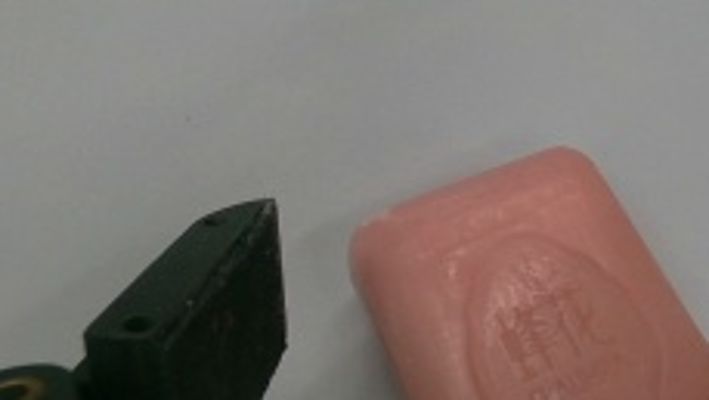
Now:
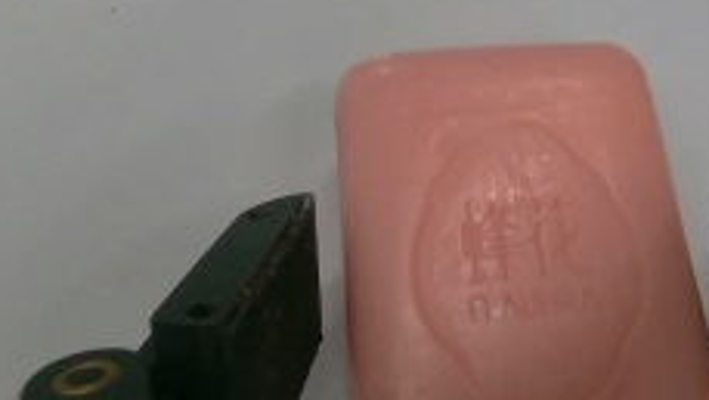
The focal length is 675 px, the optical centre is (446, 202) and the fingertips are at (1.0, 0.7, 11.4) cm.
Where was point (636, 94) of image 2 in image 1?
[594, 183]
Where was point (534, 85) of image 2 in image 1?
[514, 201]
